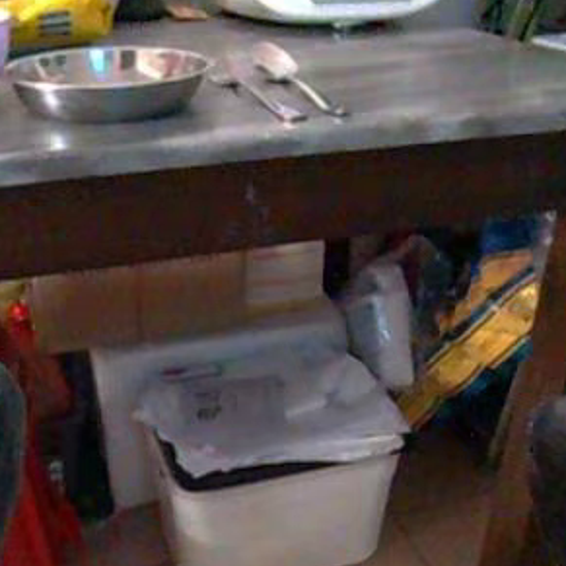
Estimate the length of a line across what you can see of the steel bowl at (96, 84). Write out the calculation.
True size ≈ 13.0 cm
Edges: (14, 84), (199, 84)
Size in the image = 199 - 14 = 185 px
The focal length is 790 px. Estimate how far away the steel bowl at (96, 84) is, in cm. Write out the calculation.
Depth = focal length * true size / size in the image = 790 * 13.0 / 185 = 55.5 cm
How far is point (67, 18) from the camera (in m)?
0.785
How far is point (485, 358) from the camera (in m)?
1.076
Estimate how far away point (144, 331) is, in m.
1.127
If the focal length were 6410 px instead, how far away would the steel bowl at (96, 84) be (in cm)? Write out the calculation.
Depth = focal length * true size / size in the image = 6410 * 13.0 / 185 = 450.4 cm
